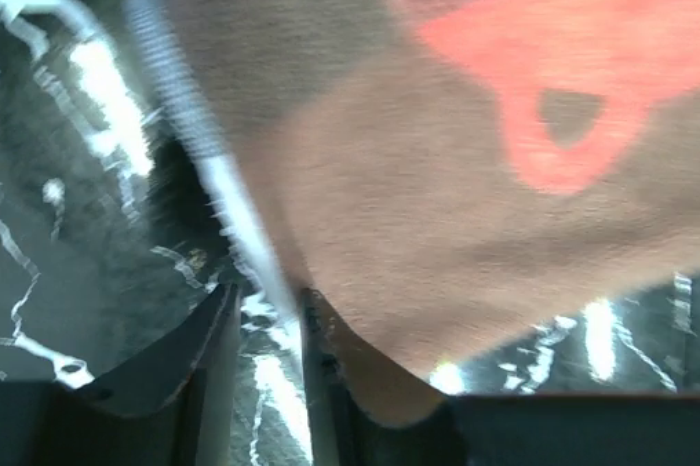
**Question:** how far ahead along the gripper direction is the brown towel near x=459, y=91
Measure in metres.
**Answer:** 0.034 m

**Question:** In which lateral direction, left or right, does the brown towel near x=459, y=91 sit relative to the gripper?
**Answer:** right

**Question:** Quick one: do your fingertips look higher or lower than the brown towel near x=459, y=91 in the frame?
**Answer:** lower

